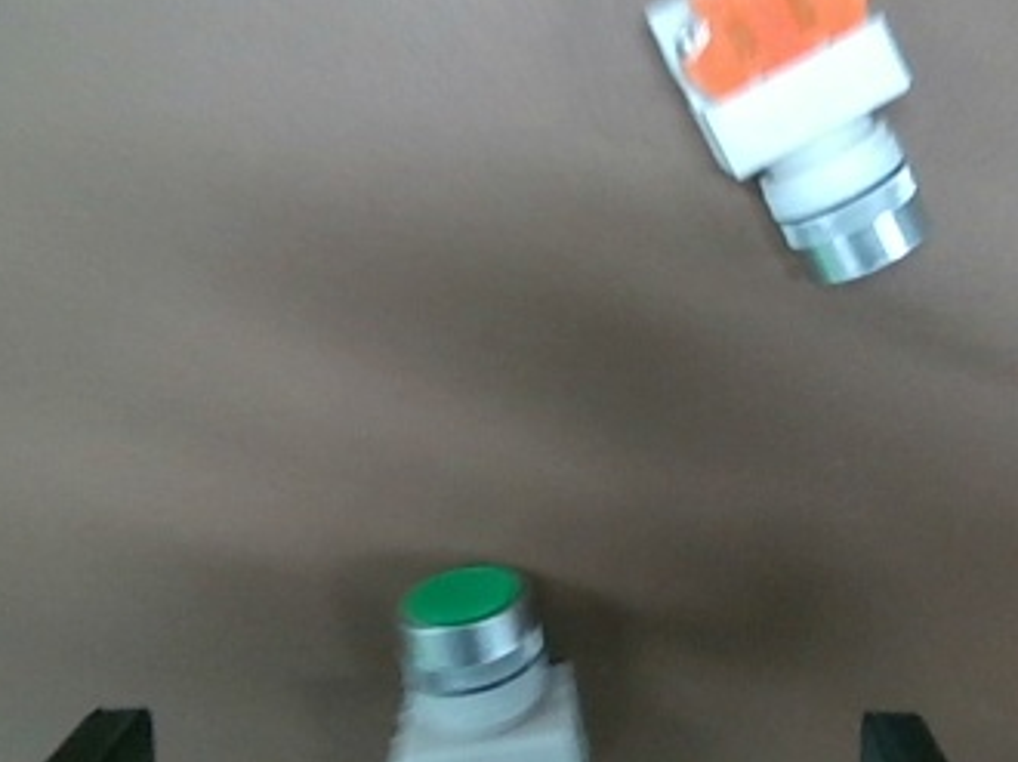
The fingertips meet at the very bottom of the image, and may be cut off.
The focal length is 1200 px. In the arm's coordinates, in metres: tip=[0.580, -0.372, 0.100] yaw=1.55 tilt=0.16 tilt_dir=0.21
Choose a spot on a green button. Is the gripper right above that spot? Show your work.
Green button: at (470, 593)
Spot straight below the gripper: (522, 466)
Error right in the picture ≈ -0.012 m
Error up in the picture ≈ -0.023 m
Picture right, in the arm's axes = (cos(yaw), sin(yaw)) = (cos(1.55), sin(1.55)) = (0.021, 1.000)
Picture up, in the arm's axes = (-sin(yaw), cos(yaw)) = (-1.000, 0.021)
Move = error right × picture right + error up × picture up = -0.012 × (0.021, 1.000) + (-0.023) × (-1.000, 0.021) = (0.023, -0.012) m
Target = tip + move = (0.580, -0.372) + (0.023, -0.012) = (0.603, -0.384) m
Distance to move = √(0.023² + (-0.012)²) = 0.026 m
Lined up (within 0.02 m)? 0.026 ≥ 0.02, so no
